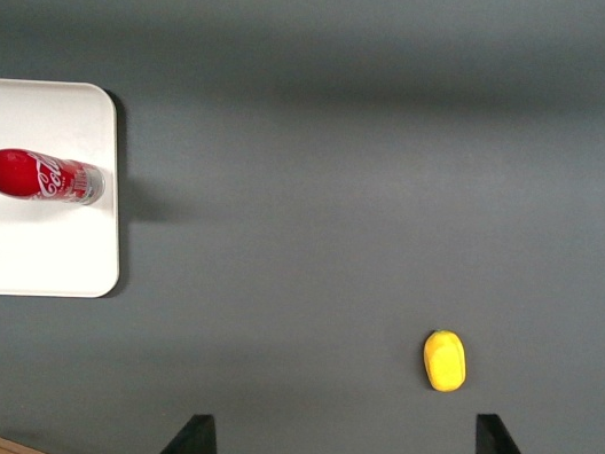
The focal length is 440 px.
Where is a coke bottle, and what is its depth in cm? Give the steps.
Location: (48, 179)
Opposite edges: (47, 198), (51, 157)
Size in pixels = sqrt((51 - 47)**2 + (198 - 157)**2) = 41 px
Real size ~ 4.4 cm
Depth = focal length * real size / size in pixels = 440 * 4.4 / 41 = 47.2 cm
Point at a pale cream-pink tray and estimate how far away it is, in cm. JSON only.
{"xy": [48, 253], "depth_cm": 56.3}
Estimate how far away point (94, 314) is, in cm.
57.6
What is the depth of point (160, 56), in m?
0.54
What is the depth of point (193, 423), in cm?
13.9
